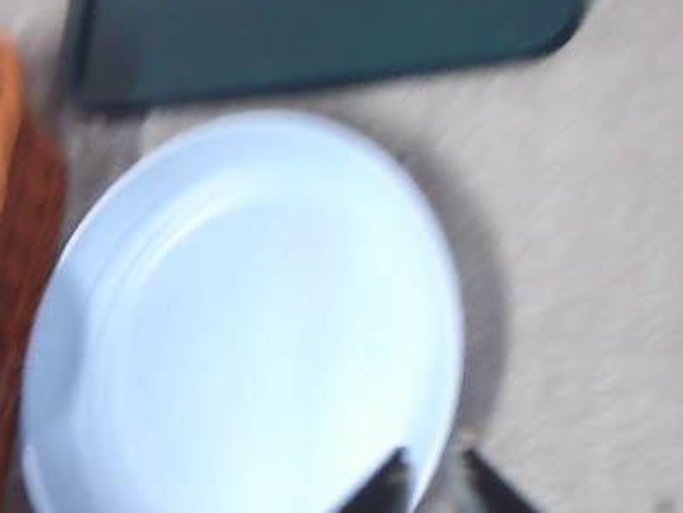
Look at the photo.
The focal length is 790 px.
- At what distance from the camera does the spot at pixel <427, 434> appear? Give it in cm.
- approximately 28 cm
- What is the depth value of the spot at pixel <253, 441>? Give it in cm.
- approximately 32 cm
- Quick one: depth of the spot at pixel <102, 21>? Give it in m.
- approximately 0.42 m
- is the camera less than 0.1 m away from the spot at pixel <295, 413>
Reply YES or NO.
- NO
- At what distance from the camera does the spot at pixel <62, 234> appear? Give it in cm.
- approximately 40 cm
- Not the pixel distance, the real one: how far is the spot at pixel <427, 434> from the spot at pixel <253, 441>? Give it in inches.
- approximately 3 in
